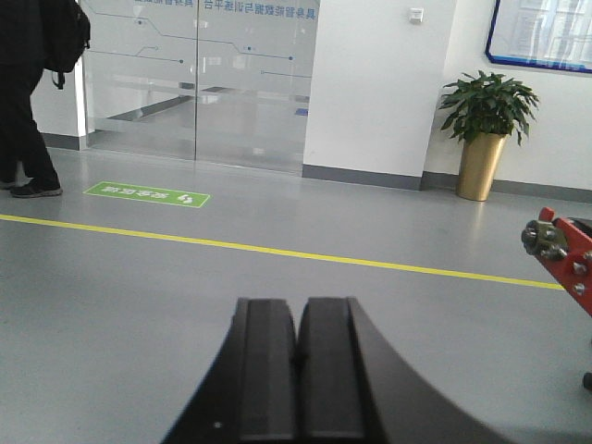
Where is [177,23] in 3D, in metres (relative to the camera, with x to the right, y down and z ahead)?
(-0.890, -1.368, 3.424)

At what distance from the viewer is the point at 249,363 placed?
0.318 feet

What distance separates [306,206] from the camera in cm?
297.6

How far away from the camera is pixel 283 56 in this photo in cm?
339.4

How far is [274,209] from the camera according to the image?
286.3cm

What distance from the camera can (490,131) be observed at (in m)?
3.26

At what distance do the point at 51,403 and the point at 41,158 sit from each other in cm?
179.1

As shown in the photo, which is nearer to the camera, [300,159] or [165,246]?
[165,246]

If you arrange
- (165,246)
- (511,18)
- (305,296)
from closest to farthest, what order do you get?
(305,296)
(165,246)
(511,18)

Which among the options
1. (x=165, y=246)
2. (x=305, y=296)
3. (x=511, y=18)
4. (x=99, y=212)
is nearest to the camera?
(x=305, y=296)

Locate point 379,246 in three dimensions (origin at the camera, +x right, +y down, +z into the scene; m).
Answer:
(0.450, 0.214, 2.488)

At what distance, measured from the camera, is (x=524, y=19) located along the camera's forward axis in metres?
3.30

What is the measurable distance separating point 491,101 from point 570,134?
0.89 meters

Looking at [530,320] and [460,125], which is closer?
[530,320]

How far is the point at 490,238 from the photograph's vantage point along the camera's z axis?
2.77 metres

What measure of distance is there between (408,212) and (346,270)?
1.06 metres

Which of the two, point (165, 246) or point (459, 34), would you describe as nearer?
point (165, 246)

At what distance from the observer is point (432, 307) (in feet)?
6.38

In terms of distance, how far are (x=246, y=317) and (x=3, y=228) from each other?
8.410 ft

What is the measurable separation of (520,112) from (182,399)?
290.4cm

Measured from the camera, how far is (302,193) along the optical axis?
10.527 feet

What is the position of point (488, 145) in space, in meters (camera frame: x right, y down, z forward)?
(1.384, -0.445, 3.326)

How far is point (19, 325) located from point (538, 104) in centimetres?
355.3
